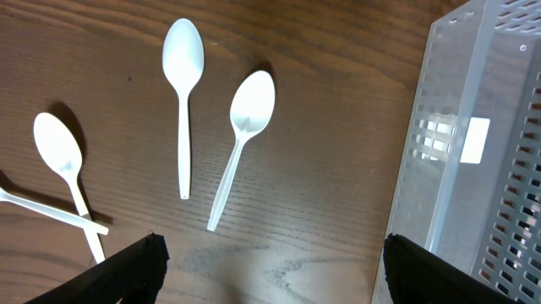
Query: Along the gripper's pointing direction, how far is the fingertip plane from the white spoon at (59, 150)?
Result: About 15.9 centimeters, forward only.
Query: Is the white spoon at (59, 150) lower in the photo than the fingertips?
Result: No.
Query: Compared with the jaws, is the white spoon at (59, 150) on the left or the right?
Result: Should be left.
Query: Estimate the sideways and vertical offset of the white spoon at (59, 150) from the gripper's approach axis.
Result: It's 20.0 centimeters left and 3.9 centimeters down.
